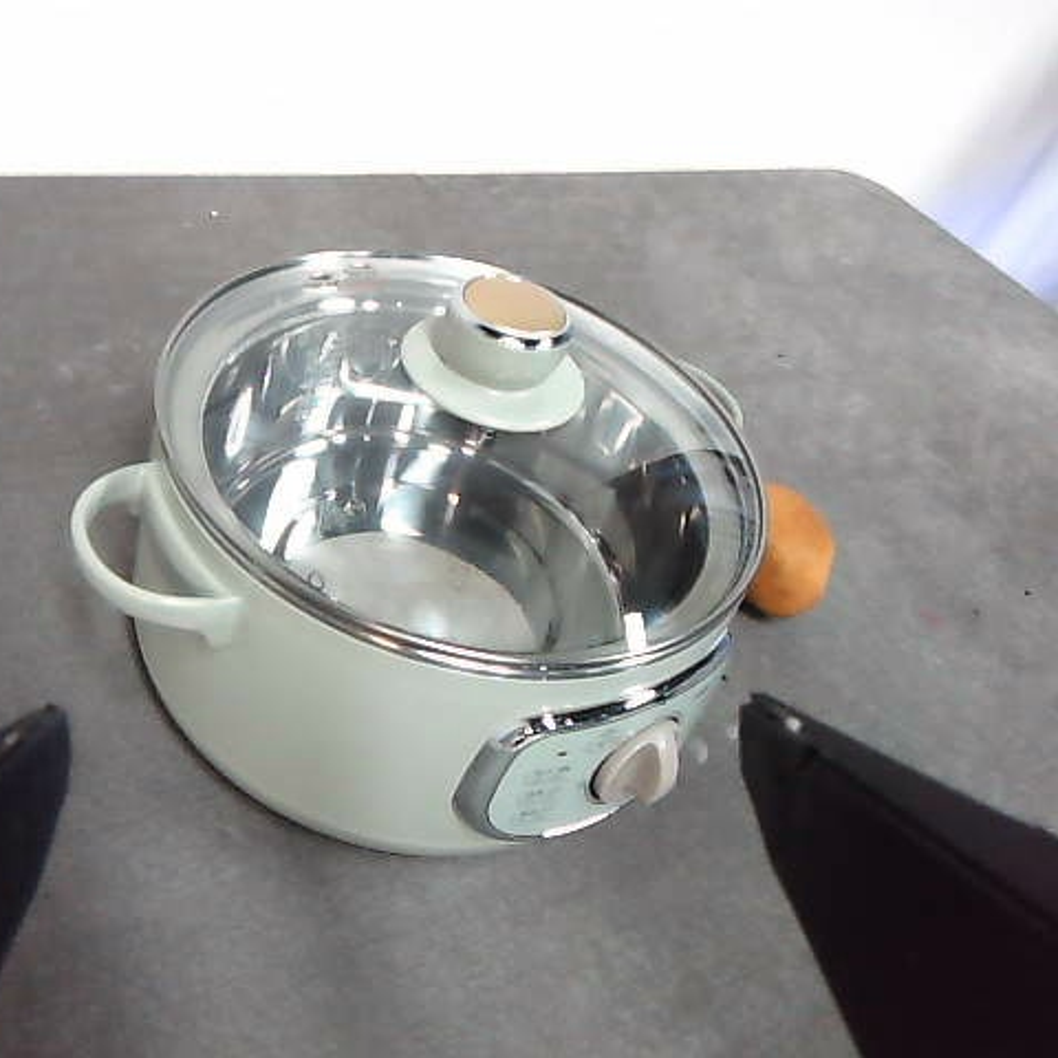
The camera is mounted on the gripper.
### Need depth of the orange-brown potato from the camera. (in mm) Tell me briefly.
Roughly 534 millimetres.

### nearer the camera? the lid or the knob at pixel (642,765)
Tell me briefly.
The knob is the nearer one.

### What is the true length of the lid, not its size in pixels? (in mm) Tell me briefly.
Around 232 millimetres long.

